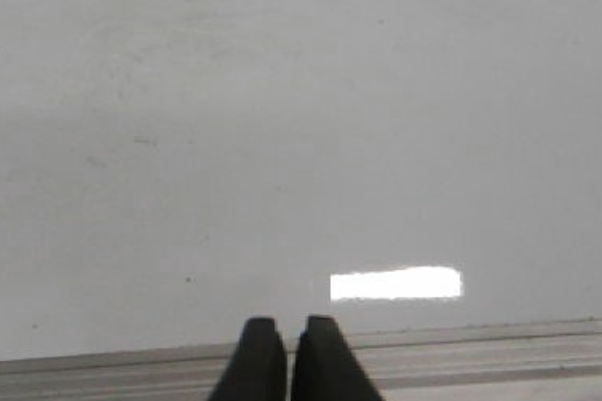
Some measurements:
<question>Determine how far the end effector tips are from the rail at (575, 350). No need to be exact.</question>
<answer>About 3 in.</answer>
